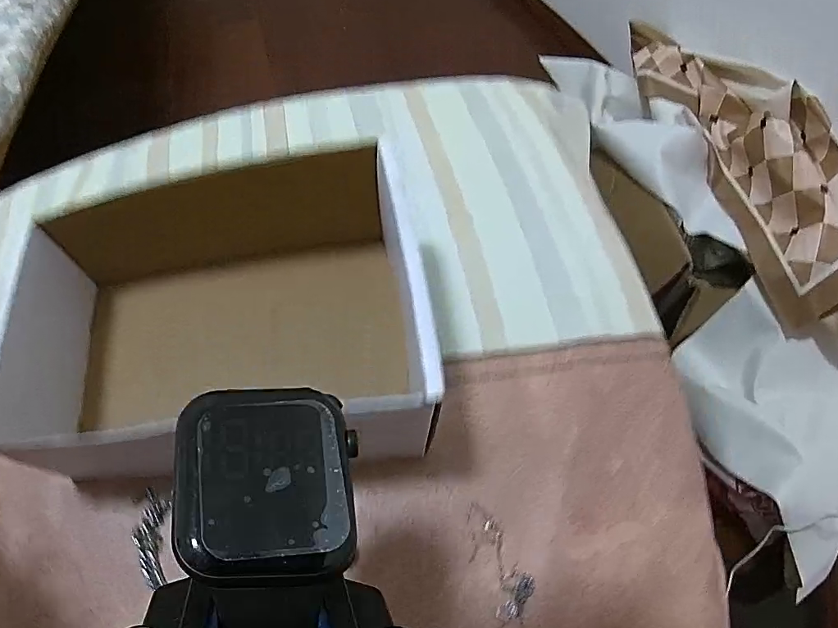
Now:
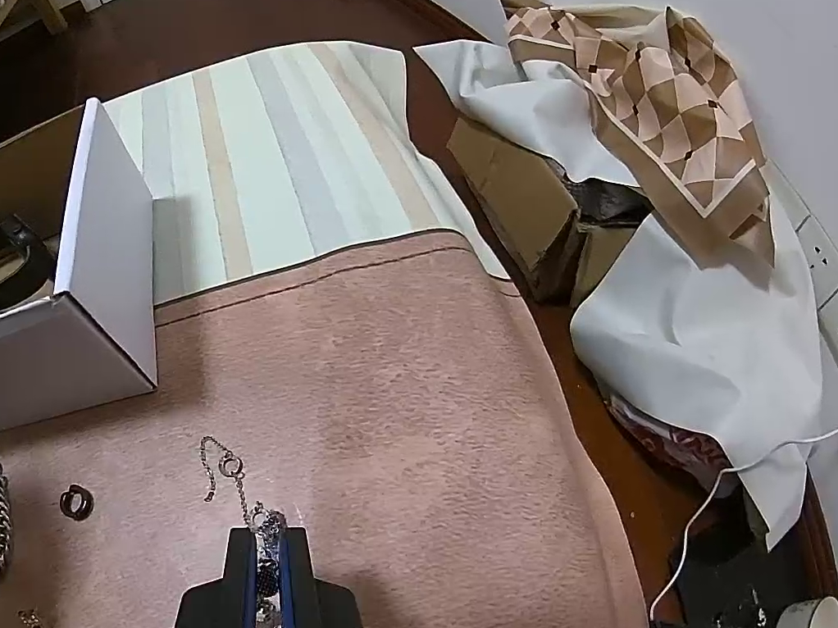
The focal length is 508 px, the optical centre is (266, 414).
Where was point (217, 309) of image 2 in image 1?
[477, 379]
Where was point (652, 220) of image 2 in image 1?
[752, 284]
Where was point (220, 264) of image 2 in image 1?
[475, 330]
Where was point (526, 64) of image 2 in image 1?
[653, 101]
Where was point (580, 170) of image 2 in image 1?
[693, 220]
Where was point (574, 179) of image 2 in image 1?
[689, 230]
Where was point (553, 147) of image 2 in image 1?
[673, 195]
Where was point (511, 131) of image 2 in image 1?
[636, 170]
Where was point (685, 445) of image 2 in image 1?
[746, 497]
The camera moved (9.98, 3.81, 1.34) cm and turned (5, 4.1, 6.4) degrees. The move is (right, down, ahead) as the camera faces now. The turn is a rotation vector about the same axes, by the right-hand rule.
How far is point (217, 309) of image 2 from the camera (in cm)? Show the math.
Same point in image 1: (477, 379)
Lens distortion: too large to triangulate
Depth by eye ~ 21.1 cm
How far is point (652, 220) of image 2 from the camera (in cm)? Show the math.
Same point in image 1: (752, 284)
Lens distortion: too large to triangulate
Depth by eye ~ 42.1 cm
